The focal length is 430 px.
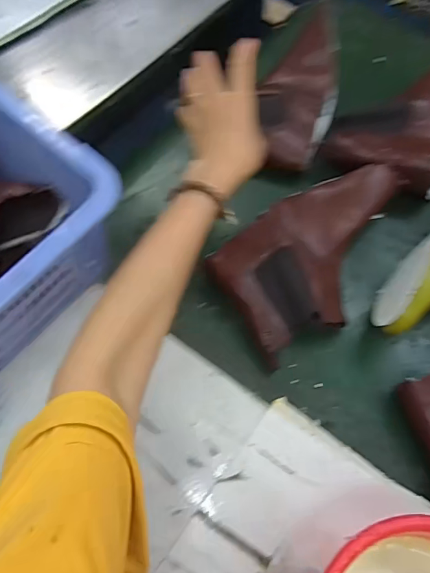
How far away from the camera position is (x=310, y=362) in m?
0.50

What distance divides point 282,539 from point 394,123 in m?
0.52

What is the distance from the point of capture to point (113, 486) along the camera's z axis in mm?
229

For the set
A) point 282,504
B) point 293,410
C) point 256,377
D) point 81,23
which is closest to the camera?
point 282,504

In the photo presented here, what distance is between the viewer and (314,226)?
0.54 m

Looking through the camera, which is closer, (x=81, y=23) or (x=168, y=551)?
(x=168, y=551)

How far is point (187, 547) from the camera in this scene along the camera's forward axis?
385mm

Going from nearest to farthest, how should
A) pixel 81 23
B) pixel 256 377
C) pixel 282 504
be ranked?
pixel 282 504
pixel 256 377
pixel 81 23

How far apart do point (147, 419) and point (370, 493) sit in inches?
9.17

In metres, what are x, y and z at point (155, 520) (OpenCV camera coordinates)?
(-0.056, 0.220, 0.392)

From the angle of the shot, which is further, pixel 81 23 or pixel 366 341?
pixel 81 23

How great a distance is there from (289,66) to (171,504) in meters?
0.62

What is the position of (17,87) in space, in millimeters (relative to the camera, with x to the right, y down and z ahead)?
(-261, -264, 604)

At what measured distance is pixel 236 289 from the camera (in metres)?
0.52

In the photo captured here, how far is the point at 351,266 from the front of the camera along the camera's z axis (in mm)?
580

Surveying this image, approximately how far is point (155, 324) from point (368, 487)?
26.6cm

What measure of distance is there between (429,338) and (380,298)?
8.5 centimetres

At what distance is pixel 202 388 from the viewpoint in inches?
17.70

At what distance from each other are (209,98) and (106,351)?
12.07 inches

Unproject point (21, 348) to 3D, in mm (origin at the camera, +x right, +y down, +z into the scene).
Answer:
(-200, 65, 453)

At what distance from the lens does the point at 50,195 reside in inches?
17.84

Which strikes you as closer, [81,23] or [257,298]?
[257,298]

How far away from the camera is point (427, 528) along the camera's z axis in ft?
1.06
